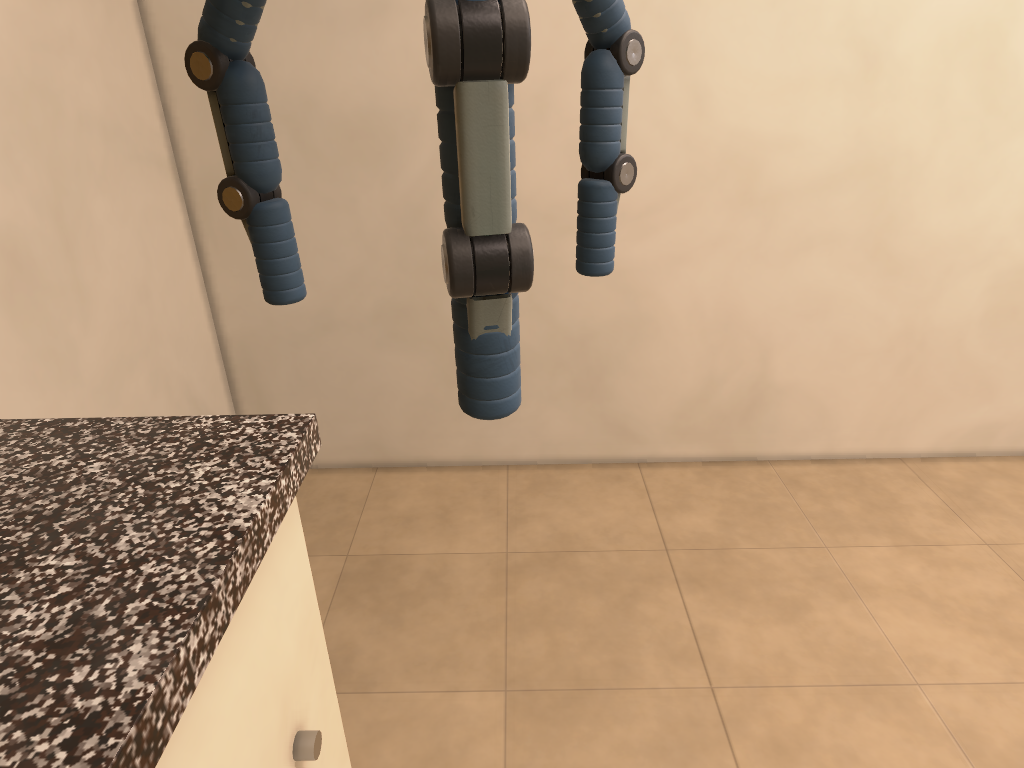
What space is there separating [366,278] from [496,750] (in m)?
1.30

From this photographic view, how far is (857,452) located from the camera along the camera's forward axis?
85.99 inches

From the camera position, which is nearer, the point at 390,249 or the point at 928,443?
the point at 390,249

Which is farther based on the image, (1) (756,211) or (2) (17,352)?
(1) (756,211)

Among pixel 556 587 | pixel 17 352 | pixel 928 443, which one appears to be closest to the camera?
pixel 17 352

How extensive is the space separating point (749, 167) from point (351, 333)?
1267 millimetres

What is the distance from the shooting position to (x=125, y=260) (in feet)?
5.04

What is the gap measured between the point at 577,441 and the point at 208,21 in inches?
79.28

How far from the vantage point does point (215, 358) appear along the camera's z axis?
198.5cm

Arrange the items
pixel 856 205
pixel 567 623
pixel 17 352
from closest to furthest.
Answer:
pixel 17 352
pixel 567 623
pixel 856 205

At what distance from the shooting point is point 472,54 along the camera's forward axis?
4.47 inches

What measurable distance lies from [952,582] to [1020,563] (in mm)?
233

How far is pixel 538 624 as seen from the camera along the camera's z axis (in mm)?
1561

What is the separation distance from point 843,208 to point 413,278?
4.151 feet

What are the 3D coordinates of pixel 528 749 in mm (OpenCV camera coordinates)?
(33, 730, 1272)

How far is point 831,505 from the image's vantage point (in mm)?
1962

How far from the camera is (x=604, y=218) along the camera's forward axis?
251 millimetres

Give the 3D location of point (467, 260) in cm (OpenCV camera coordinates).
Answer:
(-0.9, -2.5, 13.0)

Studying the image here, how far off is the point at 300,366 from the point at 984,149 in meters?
2.09

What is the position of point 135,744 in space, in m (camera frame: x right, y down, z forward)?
(-0.203, 0.195, 0.344)

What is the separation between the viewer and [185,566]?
0.46 meters

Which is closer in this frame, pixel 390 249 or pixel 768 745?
pixel 768 745

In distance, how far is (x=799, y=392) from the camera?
2.08 m
